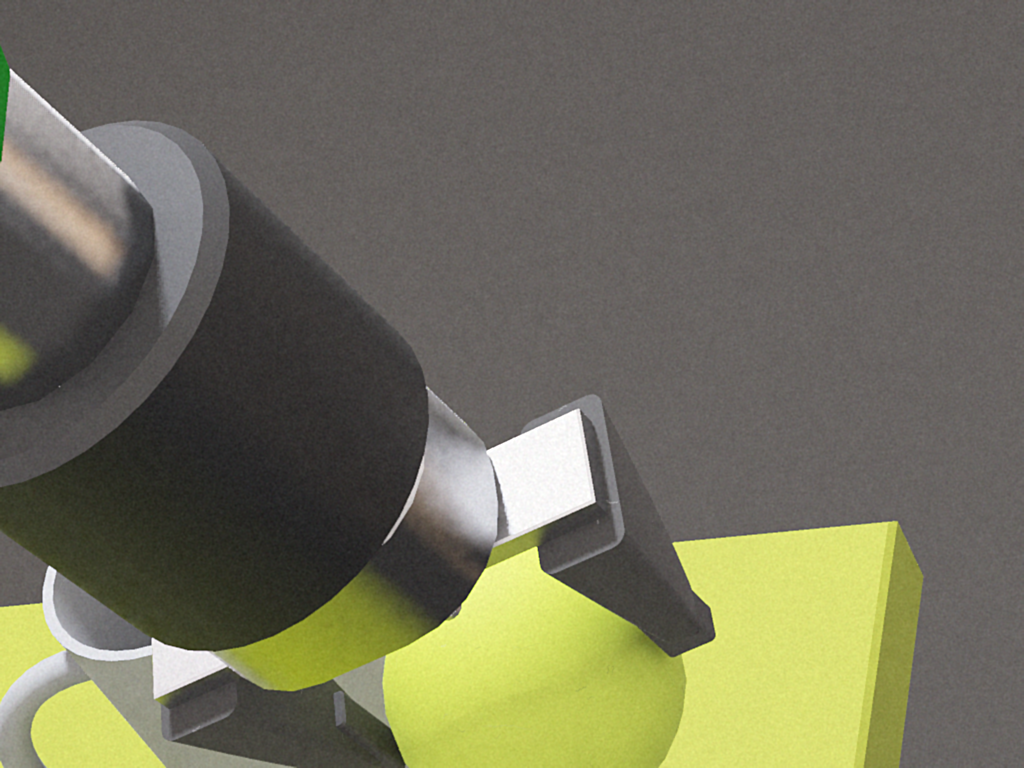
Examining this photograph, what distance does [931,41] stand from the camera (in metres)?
2.17

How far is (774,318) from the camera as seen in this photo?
202.0 centimetres

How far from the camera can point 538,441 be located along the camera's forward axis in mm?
481

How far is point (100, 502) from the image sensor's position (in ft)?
1.34

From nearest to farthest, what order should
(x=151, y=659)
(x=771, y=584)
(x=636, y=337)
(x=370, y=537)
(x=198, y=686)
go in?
(x=370, y=537) → (x=198, y=686) → (x=151, y=659) → (x=771, y=584) → (x=636, y=337)

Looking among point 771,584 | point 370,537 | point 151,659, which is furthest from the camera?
point 771,584

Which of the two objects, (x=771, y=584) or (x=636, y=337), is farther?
(x=636, y=337)

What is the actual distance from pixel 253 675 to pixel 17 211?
12.2 centimetres

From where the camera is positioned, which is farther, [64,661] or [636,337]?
[636,337]

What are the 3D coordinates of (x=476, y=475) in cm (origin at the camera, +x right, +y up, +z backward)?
(-0.6, -1.7, -47.1)

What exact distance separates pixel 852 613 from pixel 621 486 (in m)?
0.26

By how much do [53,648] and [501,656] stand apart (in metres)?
0.37

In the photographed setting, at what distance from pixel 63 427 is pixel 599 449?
0.12 meters

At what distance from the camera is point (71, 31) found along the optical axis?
9.044 feet

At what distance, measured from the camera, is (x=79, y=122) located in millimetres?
2626

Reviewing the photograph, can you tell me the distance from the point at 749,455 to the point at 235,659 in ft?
4.85

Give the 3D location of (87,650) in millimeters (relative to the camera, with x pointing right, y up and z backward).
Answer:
(-112, -70, -679)

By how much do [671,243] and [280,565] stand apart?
5.622ft

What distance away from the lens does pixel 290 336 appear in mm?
419

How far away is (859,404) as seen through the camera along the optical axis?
6.303 feet

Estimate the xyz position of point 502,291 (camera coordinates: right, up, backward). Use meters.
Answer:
(-0.008, 0.078, -2.176)

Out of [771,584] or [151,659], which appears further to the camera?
[771,584]

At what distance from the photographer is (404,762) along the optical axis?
21.40 inches
